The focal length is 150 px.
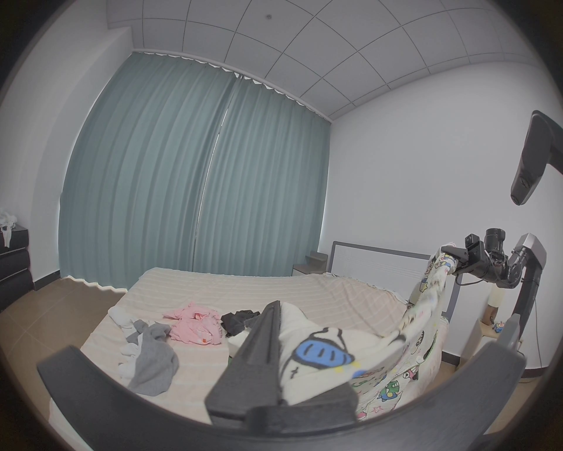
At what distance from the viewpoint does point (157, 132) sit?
1145mm

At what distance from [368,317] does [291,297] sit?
554 millimetres

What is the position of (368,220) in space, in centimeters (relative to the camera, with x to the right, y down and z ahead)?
(98.9, -5.9, 158.0)

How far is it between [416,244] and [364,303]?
72.4 cm

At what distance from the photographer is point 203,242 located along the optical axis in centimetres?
146.7

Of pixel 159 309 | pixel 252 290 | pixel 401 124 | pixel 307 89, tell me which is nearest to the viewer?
pixel 159 309

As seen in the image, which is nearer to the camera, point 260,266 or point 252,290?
point 252,290

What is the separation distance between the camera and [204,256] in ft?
4.855

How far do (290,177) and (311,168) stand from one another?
1.348 feet

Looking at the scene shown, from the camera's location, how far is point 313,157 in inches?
84.37

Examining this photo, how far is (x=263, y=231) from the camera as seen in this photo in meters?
1.809

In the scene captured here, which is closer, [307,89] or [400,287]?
[400,287]

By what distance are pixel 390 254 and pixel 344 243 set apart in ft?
1.993

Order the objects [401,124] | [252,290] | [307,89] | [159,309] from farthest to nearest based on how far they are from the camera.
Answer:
[307,89]
[401,124]
[252,290]
[159,309]

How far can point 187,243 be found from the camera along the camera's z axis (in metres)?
1.378

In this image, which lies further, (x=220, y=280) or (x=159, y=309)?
(x=220, y=280)

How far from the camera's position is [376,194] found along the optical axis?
152.2 centimetres

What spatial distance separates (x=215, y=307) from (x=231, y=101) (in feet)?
6.962

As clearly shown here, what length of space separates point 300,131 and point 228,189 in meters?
1.401

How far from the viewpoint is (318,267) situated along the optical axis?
2.065m

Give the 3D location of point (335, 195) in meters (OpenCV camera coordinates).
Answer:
(0.785, -0.434, 2.090)

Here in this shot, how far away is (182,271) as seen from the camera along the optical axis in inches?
45.27

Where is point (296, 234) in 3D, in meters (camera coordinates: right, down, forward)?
(0.218, 0.121, 2.077)
